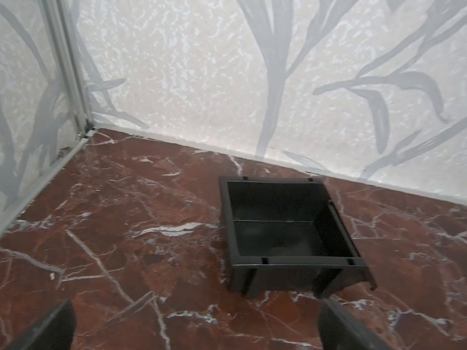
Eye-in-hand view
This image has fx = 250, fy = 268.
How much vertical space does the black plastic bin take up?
Its top is 0.079 metres up.
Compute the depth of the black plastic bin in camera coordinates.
Its depth is about 0.366 metres.
